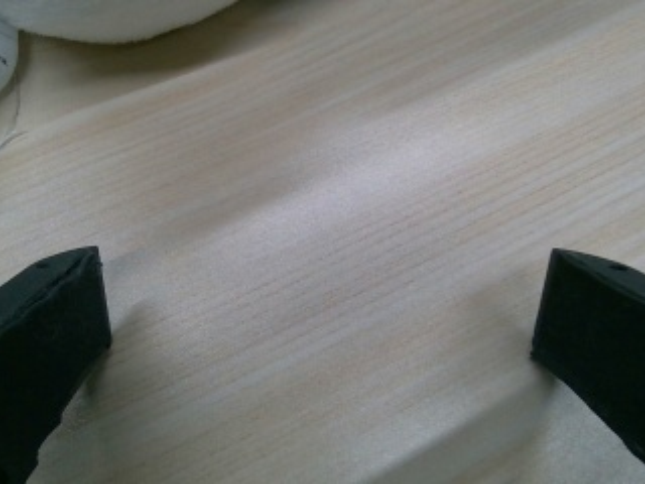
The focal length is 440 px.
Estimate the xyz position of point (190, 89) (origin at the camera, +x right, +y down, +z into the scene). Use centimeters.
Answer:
(-3.9, -4.5, 12.7)

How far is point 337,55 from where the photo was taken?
13.7cm

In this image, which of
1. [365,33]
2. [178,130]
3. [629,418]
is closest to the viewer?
[629,418]

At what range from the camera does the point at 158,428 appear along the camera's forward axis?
8.7cm

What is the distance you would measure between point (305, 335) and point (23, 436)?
56 millimetres

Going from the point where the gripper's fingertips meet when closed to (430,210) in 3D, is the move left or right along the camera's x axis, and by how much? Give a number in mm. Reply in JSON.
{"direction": "right", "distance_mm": 28}

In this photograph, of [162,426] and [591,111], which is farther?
[591,111]

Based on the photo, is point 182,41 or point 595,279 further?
point 182,41

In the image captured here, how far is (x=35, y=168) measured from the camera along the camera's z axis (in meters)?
0.111

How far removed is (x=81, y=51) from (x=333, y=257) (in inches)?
4.07

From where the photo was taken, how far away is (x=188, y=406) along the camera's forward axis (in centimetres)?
9.0

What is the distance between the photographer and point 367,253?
0.356 feet

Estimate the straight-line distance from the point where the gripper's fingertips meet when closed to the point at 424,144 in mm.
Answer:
46

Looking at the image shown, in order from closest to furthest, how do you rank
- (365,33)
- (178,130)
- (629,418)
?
(629,418), (178,130), (365,33)

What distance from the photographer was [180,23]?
0.393 ft

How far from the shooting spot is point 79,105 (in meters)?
0.121

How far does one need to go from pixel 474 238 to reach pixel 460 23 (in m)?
0.078

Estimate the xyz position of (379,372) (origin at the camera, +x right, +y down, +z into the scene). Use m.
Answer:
(0.012, 0.028, 0.096)

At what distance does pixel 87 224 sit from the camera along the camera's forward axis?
105mm

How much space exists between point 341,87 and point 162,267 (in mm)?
74

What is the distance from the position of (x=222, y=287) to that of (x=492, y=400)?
0.064 meters

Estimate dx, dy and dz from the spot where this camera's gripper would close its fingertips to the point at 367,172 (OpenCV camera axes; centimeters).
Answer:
(1.3, -2.6, 0.5)

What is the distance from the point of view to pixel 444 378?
97mm

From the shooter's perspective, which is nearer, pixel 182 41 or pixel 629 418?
pixel 629 418

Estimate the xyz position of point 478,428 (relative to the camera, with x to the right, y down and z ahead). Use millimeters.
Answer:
(32, 38, 93)

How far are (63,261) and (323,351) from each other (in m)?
0.056

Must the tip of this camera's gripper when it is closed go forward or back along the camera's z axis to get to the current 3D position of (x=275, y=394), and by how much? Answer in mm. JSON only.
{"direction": "back", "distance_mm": 22}
